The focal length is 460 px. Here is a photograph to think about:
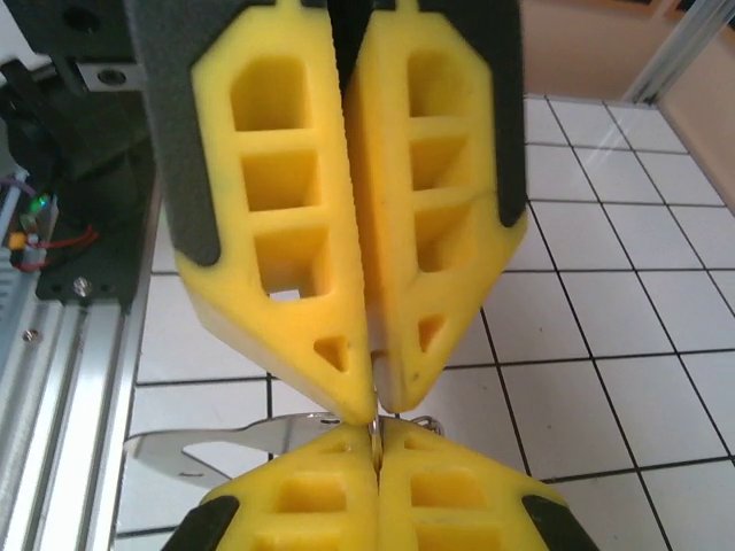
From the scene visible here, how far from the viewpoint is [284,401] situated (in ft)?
1.156

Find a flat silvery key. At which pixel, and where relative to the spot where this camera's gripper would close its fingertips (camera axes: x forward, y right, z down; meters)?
(231, 439), offset (0.230, -0.099, 0.079)

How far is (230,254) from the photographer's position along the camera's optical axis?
0.062m

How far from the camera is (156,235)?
1.346 feet

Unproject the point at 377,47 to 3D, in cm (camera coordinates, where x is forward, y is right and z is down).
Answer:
(6.6, 0.1, -3.4)

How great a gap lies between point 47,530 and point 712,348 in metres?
0.593

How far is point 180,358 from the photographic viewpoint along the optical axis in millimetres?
355

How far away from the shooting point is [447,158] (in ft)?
0.251

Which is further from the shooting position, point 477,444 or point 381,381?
point 477,444

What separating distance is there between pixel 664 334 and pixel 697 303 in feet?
0.242

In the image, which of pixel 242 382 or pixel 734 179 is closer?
pixel 242 382

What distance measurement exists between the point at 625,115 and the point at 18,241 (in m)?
0.771

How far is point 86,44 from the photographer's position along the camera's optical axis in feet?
0.290

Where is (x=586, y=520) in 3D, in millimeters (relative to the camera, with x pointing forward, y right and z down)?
(347, 169, 186)

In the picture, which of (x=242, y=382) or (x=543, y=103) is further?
(x=543, y=103)

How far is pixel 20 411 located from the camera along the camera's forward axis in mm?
314

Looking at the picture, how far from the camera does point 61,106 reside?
0.957 ft
